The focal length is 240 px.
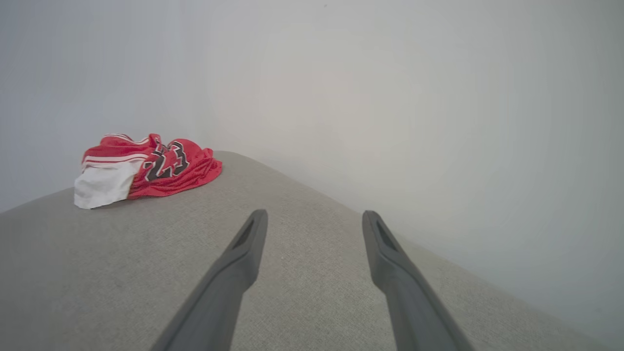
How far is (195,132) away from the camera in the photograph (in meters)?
0.92

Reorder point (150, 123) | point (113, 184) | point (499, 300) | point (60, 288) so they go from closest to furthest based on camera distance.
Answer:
1. point (60, 288)
2. point (499, 300)
3. point (113, 184)
4. point (150, 123)

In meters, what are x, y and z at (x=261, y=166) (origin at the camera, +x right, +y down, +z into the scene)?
(-0.119, -0.019, 0.573)

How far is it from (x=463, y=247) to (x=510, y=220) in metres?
0.10

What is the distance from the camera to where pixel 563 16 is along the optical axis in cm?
30.3

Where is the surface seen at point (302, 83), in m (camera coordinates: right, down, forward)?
(-0.020, -0.214, 0.567)

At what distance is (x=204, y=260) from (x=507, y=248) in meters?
0.51

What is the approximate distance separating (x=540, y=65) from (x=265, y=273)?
0.47 meters

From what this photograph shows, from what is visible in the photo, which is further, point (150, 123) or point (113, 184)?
point (150, 123)

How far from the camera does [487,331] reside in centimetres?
27.0

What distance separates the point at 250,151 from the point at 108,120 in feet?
1.52

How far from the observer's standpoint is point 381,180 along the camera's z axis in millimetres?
533

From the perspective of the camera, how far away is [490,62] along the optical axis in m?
0.36

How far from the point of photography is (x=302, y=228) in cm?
38.4

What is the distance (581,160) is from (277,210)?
0.47 m

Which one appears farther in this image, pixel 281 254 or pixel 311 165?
pixel 311 165

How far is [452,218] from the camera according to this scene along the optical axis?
0.47 m

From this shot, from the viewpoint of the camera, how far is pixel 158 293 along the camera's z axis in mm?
266

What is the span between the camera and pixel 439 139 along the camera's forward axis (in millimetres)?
441

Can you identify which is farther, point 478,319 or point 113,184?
point 113,184

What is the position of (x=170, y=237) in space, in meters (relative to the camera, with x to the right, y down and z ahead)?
(-0.198, 0.088, 0.338)

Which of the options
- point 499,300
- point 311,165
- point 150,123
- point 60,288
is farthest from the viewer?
point 150,123

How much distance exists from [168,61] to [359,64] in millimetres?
693
